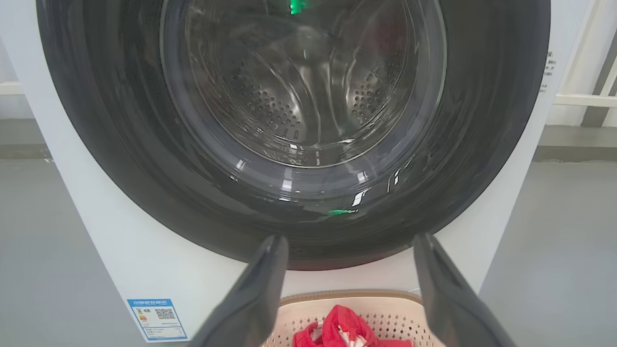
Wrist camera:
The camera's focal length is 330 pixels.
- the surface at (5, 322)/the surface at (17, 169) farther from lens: The surface at (17, 169)
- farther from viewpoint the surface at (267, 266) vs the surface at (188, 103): The surface at (188, 103)
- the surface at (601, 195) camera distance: 109.8 cm
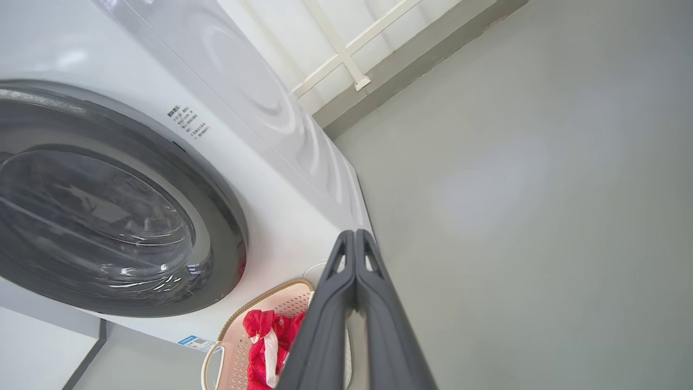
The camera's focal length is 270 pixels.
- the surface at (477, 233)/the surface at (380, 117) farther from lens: The surface at (380, 117)
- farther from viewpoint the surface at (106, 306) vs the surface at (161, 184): The surface at (106, 306)
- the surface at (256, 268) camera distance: 59.1 cm
